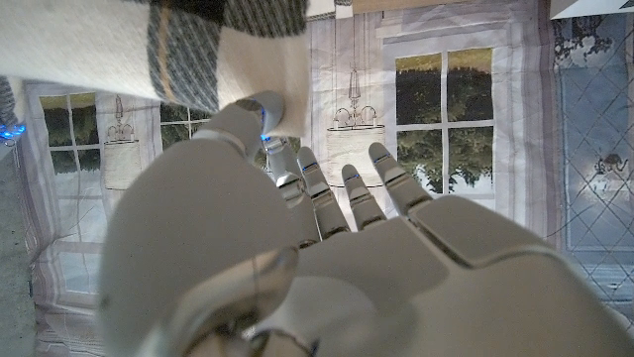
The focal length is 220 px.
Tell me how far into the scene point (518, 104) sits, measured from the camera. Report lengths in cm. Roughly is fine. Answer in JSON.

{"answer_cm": 39}

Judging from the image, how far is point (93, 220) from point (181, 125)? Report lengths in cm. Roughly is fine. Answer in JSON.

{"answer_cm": 36}

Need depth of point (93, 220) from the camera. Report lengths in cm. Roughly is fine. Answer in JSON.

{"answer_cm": 59}

